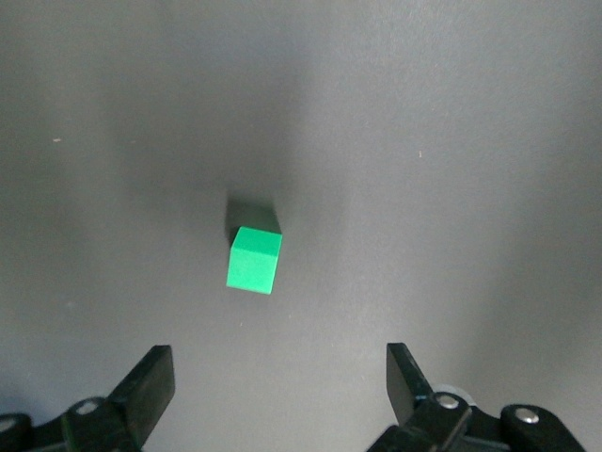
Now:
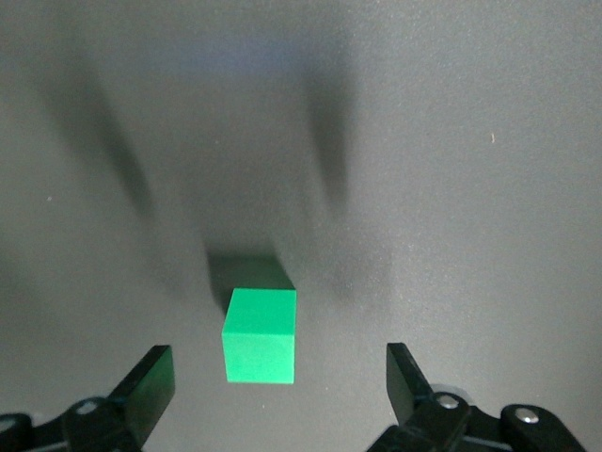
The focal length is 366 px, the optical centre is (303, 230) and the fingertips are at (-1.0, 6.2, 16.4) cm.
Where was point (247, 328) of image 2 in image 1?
[248, 248]
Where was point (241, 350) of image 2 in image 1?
[241, 262]
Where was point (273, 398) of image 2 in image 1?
[250, 317]
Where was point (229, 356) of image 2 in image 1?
[232, 264]
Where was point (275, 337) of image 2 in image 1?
[264, 256]
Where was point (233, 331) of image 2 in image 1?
[239, 248]
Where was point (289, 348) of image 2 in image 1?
[272, 266]
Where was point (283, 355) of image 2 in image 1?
[268, 270]
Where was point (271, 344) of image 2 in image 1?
[261, 261]
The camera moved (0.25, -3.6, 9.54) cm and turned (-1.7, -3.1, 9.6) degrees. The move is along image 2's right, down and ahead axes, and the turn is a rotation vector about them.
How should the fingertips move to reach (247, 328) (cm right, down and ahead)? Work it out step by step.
In image 1: (248, 248)
Lens distortion: small
With the camera's turn undone = (248, 248) rotated by (1.7, 3.1, -9.6) degrees = (271, 244)
Disparity in y = 244 - 328 = -84 px
Pixels from centre = 244 - 230 = 14 px
Depth = (focal length * move down - pixels from centre * move ahead) / disparity = (366 * (-3.6) - 14 * 9.54) / (-84) = (-1317.6 - 133.56) / (-84) = -1451.16 / (-84) = 17.3 cm
Right of the camera = (x - centre x) * depth / focal length = (247 - 303) * 17.3 / 366 = -2.6 cm
Down from the camera = (y - centre y) * depth / focal length = (328 - 230) * 17.3 / 366 = 4.6 cm
From the fingertips = (right, down, depth) - fingertips = (-2.6, 4.6, 17.3) - (-1.0, 6.2, 16.4) = (-1.6, -1.6, 0.9) cm
Is that point where the fingertips would close? maybe
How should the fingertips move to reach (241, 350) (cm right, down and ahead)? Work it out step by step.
In image 1: (241, 262)
Lens distortion: small
With the camera's turn undone = (241, 262) rotated by (1.7, 3.1, -9.6) degrees = (266, 259)
Disparity in y = 259 - 350 = -91 px
Pixels from centre = 259 - 230 = 29 px
Depth = (focal length * move down - pixels from centre * move ahead) / disparity = (366 * (-3.6) - 29 * 9.54) / (-91) = (-1317.6 - 276.66) / (-91) = -1594.26 / (-91) = 17.5 cm
Right of the camera = (x - centre x) * depth / focal length = (241 - 303) * 17.5 / 366 = -3.0 cm
Down from the camera = (y - centre y) * depth / focal length = (350 - 230) * 17.5 / 366 = 5.7 cm
From the fingertips = (right, down, depth) - fingertips = (-3.0, 5.7, 17.5) - (-1.0, 6.2, 16.4) = (-2.0, -0.5, 1.1) cm
Is that point where the fingertips would close? maybe
